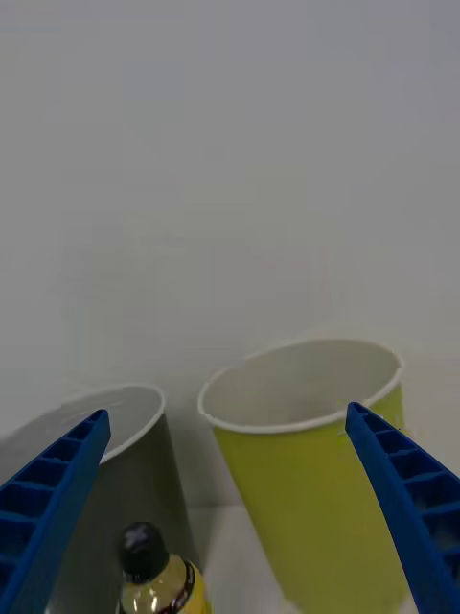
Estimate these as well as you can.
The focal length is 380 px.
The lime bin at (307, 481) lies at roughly 31 centimeters from the camera.
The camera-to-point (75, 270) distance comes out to 52 centimeters.
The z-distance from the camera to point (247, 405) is 46 centimeters.
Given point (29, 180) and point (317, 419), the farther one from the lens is point (29, 180).
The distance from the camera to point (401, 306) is 44 centimeters.
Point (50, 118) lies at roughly 48 centimeters from the camera.
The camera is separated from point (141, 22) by 43 centimeters.
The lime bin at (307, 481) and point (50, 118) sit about 52 centimeters from each other.
